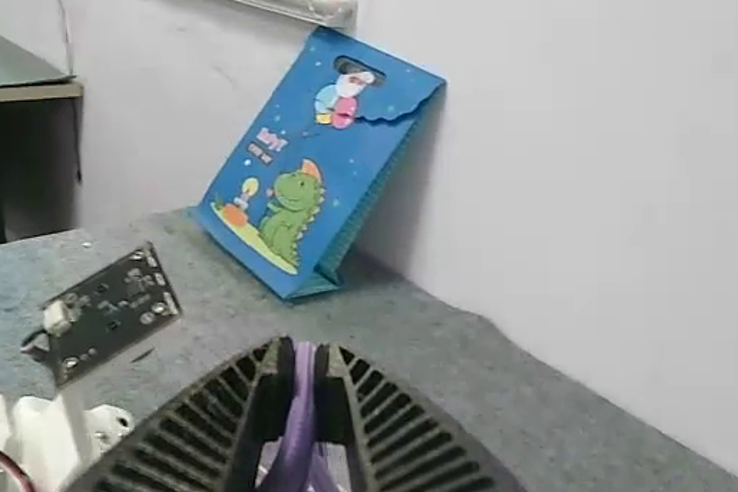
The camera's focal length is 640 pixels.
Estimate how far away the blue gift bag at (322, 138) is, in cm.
73.6
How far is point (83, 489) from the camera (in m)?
0.082
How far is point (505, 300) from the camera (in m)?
0.638
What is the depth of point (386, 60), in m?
0.722
